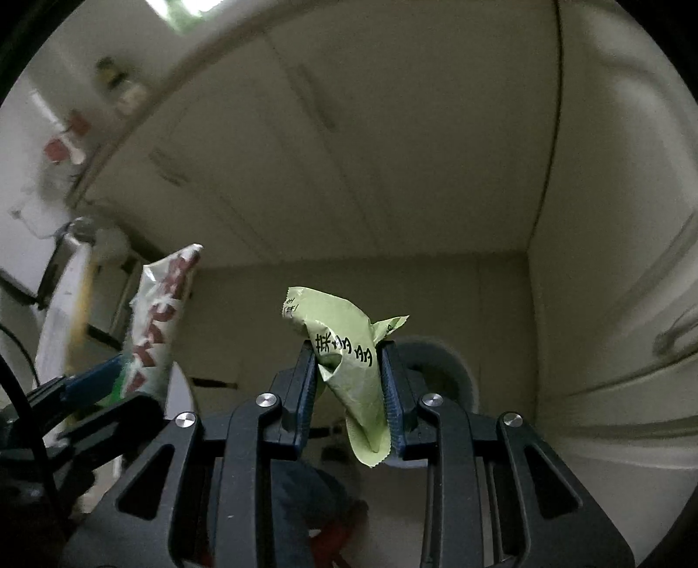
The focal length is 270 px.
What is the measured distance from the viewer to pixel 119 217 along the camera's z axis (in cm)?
77.5

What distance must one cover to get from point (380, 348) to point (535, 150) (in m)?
0.49

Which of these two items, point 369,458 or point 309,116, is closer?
point 369,458

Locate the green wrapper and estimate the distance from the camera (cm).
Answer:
(349, 350), 9.8 cm

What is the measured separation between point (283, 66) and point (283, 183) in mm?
284

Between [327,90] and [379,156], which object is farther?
[379,156]

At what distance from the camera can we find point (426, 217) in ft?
1.98

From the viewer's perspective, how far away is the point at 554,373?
404 mm

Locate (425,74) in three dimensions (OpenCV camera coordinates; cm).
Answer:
(11.9, -30.9, 30.1)

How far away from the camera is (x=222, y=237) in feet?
2.72

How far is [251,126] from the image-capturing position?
1.422 ft

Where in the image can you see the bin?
(447, 363)

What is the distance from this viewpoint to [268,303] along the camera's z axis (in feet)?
2.93

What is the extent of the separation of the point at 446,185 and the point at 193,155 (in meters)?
0.57

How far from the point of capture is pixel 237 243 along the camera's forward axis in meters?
0.85

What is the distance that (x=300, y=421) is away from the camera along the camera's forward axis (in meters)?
0.07

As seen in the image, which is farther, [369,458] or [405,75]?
[405,75]

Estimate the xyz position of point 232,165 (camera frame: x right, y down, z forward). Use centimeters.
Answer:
(-25.4, -26.2, 52.9)

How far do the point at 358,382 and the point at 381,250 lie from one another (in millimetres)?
687
